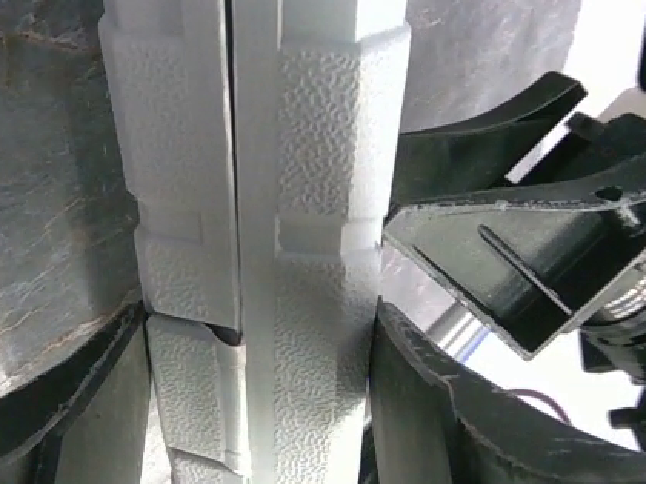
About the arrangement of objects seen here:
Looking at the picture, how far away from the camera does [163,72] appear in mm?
105

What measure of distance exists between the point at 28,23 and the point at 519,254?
0.587 feet

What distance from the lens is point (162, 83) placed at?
0.105 metres

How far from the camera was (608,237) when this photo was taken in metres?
0.251

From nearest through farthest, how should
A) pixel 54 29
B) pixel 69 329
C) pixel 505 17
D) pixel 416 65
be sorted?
pixel 54 29 < pixel 69 329 < pixel 416 65 < pixel 505 17

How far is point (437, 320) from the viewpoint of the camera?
49.9cm

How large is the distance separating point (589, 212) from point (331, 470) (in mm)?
148

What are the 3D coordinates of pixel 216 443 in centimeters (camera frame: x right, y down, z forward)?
(-2.4, 4.4, 14.6)

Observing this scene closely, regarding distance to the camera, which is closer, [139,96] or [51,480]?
[51,480]

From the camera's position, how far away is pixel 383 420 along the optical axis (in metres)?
0.120

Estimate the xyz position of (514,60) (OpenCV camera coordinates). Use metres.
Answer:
(0.119, -0.114, 0.427)

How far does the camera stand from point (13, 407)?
8.4 cm

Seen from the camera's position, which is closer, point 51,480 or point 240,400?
point 51,480

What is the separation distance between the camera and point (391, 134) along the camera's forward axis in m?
0.112

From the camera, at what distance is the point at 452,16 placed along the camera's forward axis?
1.077ft

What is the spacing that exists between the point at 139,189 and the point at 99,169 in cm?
6.5

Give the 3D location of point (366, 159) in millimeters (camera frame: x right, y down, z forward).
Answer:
(7, -13, 109)

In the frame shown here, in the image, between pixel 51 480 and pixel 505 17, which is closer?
pixel 51 480

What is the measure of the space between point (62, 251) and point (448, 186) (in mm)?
172

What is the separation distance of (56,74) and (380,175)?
0.089 m

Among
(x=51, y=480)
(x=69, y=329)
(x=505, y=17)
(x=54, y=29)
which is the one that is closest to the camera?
(x=51, y=480)

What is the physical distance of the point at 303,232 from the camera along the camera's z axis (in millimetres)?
116

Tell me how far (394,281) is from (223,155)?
0.293 metres
